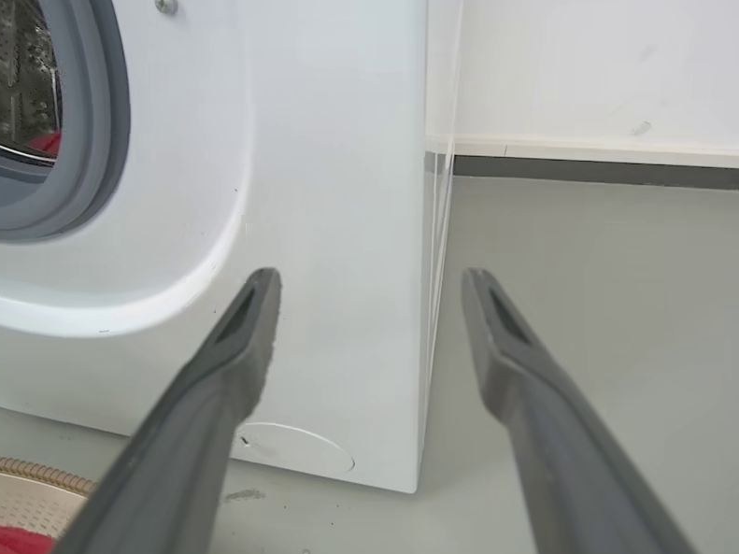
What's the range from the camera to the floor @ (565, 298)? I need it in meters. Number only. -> 0.647
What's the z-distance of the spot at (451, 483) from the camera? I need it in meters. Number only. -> 0.490
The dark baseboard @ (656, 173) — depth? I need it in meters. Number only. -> 0.778
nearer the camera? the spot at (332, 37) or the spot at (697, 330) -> spot at (332, 37)
